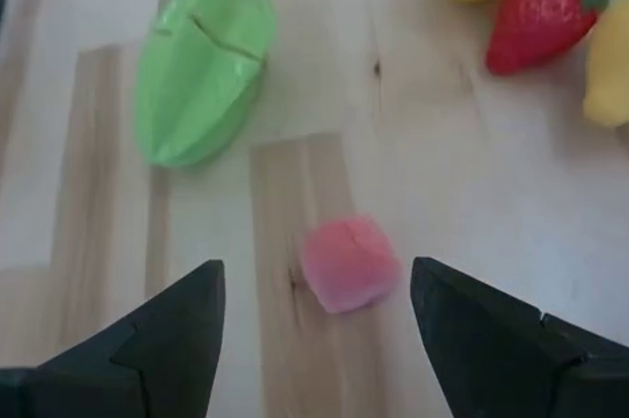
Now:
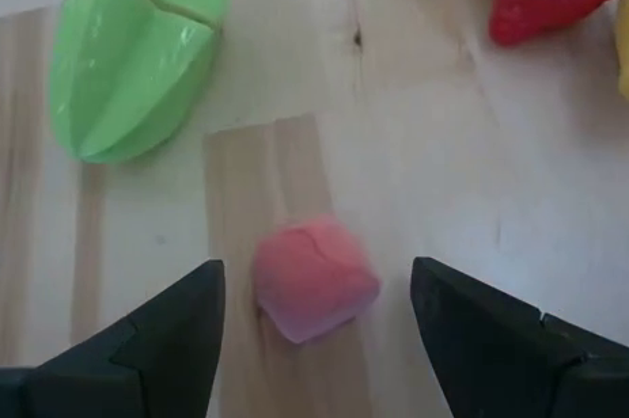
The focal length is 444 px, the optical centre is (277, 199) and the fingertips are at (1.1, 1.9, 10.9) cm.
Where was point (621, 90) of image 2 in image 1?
[586, 113]
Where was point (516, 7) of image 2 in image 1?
[507, 45]
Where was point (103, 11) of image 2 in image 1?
[179, 50]
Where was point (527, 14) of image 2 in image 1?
[515, 51]
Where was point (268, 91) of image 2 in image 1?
[302, 111]
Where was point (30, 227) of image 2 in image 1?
[111, 219]
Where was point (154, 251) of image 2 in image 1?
[210, 240]
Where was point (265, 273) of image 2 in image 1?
[310, 257]
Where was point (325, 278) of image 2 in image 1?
[358, 262]
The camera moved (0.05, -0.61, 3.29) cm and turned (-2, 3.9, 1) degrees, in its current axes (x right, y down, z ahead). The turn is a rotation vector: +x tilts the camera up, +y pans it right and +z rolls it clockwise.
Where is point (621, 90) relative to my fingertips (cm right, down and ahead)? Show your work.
In image 1: (586, 113)
Lens distortion: small
Without the rotation = (586, 113) rotated by (2, -3.9, -1) degrees = (544, 96)
Shift in x = 544 - 621 = -77 px
Pixels from centre = 544 - 277 = 267 px
Depth = (focal length × move right - pixels from centre × move ahead) / shift = (444 × 0.05 - 267 × 3.29) / (-77) = (22.2 - 878.43) / (-77) = -856.23 / (-77) = 11.1 cm
Right of the camera = (x - centre x) × depth / focal length = (621 - 277) × 11.1 / 444 = 8.6 cm
Down from the camera = (y - centre y) × depth / focal length = (90 - 199) × 11.1 / 444 = -2.7 cm
From the fingertips = (right, down, depth) - fingertips = (8.6, -2.7, 11.1) - (1.1, 1.9, 10.9) = (7.5, -4.6, 0.2) cm
Would the fingertips close on that exact spot? no
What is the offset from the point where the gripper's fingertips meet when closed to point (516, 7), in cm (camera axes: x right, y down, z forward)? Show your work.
In image 1: (507, 45)
Lens distortion: small
Without the rotation = (507, 45) rotated by (2, -3.9, -1) degrees = (470, 29)
Shift in x = 470 - 516 = -46 px
Pixels from centre = 470 - 277 = 193 px
Depth = (focal length × move right - pixels from centre × move ahead) / shift = (444 × 0.05 - 193 × 3.29) / (-46) = (22.2 - 634.97) / (-46) = -612.77 / (-46) = 13.3 cm
Right of the camera = (x - centre x) × depth / focal length = (516 - 277) × 13.3 / 444 = 7.2 cm
Down from the camera = (y - centre y) × depth / focal length = (7 - 199) × 13.3 / 444 = -5.8 cm
From the fingertips = (right, down, depth) - fingertips = (7.2, -5.8, 13.3) - (1.1, 1.9, 10.9) = (6.1, -7.7, 2.4) cm
Would the fingertips close on that exact spot? no
